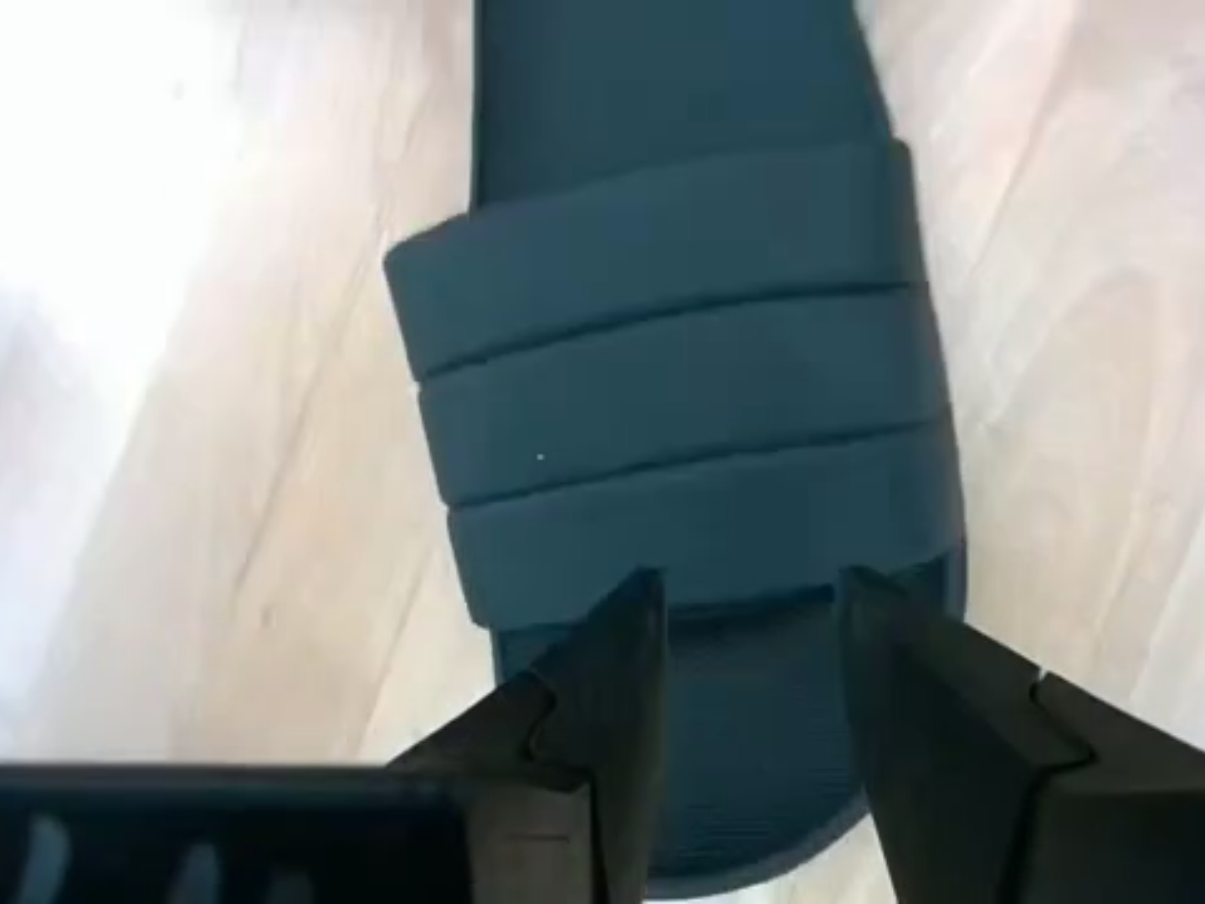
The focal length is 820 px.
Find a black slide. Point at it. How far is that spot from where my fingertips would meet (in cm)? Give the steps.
Where the fingertips would meet: at (731, 604), depth ≈ 11.0 cm
Black slide: at (666, 312), depth ≈ 14.1 cm
Ahead = object depth - fingertip depth = 14.1 - 11.0 = 3.1 cm
Right of the fingertips ≈ -0.8 cm
Down from the fingertips ≈ -4.5 cm
Distance = sqrt(ahead^2 + right^2 + down^2) = sqrt(3.1^2 + (-0.8)^2 + (-4.5)^2) = 5.5 cm
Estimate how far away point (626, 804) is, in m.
0.072
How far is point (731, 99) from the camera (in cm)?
18.0
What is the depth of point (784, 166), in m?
0.139
